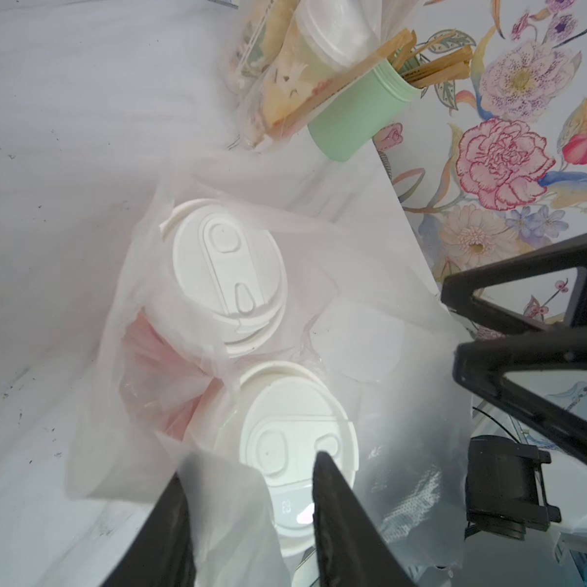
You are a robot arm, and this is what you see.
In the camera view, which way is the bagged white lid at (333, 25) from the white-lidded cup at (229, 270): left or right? right
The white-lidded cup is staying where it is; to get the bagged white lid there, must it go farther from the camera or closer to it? closer
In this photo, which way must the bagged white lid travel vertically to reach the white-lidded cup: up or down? down
